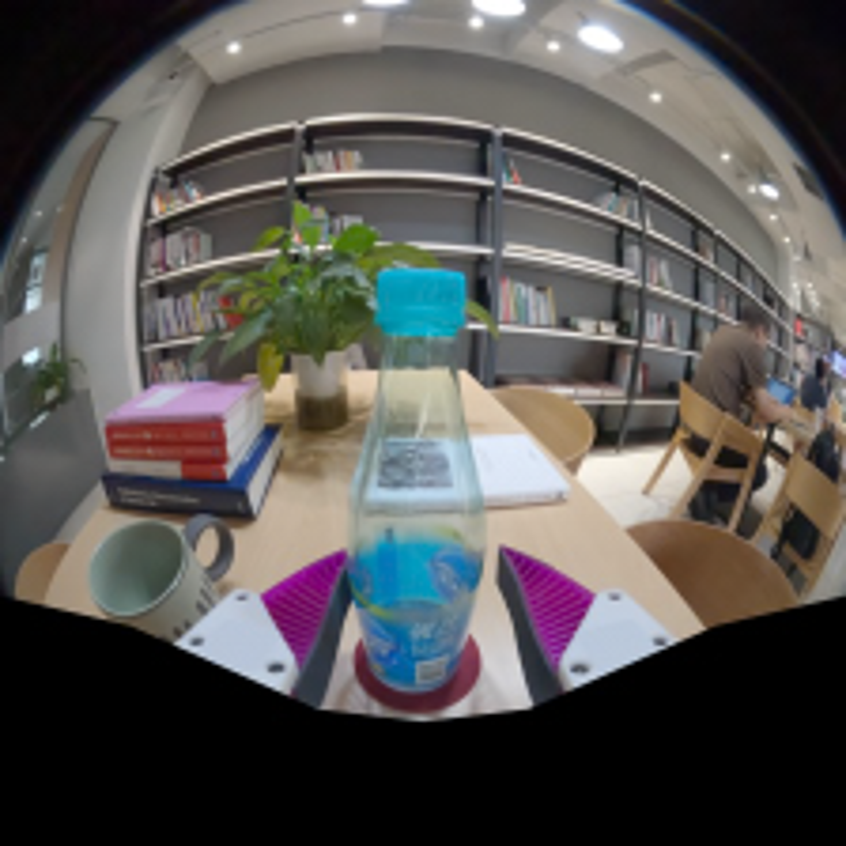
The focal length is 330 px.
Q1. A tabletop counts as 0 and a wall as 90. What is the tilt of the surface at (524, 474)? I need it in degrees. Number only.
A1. 1

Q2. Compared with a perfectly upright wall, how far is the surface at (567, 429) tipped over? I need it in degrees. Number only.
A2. 26

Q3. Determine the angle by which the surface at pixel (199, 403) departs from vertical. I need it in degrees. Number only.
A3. 90

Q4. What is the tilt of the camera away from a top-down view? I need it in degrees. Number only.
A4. 68

